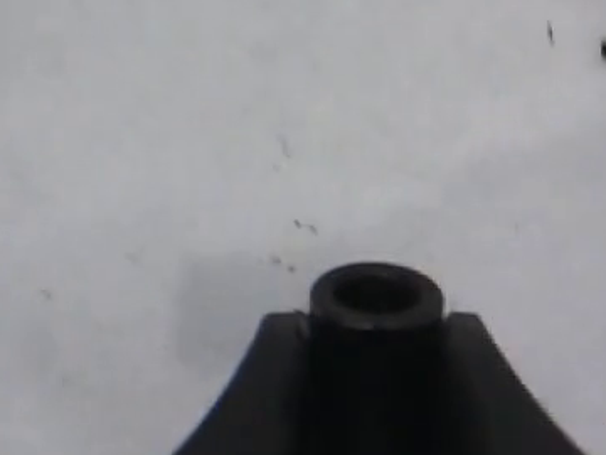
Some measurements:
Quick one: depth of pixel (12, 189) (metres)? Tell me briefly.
The camera is 0.177 m from pixel (12, 189).
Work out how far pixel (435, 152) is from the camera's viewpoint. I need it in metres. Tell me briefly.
Around 0.176 m.
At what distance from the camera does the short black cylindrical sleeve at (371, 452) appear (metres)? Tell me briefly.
Its depth is about 0.106 m.
